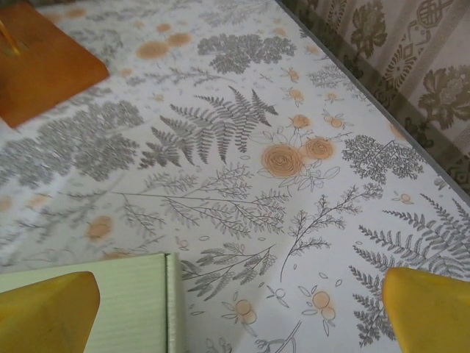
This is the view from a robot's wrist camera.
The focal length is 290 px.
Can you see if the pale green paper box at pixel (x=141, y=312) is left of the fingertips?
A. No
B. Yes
B

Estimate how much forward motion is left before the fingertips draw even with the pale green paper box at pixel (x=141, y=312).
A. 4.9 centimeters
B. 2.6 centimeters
A

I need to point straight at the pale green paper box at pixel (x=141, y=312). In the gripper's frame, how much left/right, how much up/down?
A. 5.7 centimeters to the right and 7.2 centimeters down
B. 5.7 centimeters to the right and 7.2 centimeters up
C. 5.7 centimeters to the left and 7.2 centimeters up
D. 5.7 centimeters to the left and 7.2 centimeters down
D

